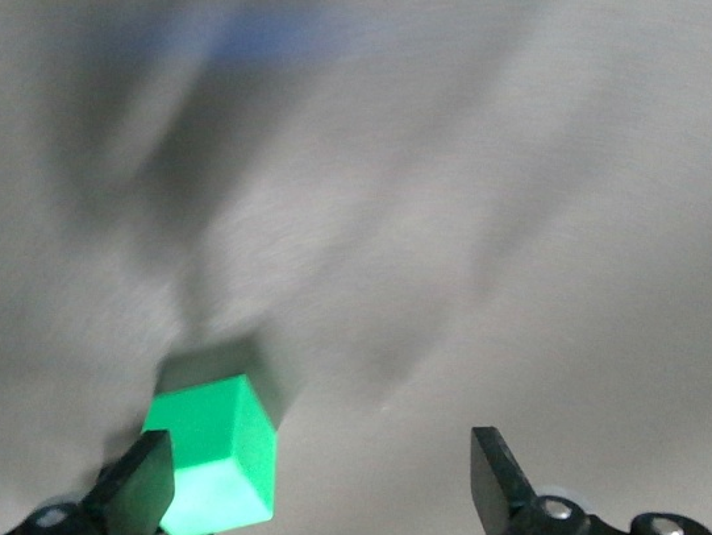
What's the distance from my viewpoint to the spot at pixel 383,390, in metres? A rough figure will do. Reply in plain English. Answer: Looking through the camera, the spot at pixel 383,390 is about 0.19 m away.
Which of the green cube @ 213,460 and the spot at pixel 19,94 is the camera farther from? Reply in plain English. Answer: From the camera's viewpoint, the farther of the green cube @ 213,460 and the spot at pixel 19,94 is the green cube @ 213,460.
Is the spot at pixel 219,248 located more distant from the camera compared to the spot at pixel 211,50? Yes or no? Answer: Yes
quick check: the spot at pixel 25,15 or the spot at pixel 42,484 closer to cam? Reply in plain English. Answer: Looking at the spot at pixel 25,15 and the spot at pixel 42,484, the camera sits closer to the spot at pixel 25,15.
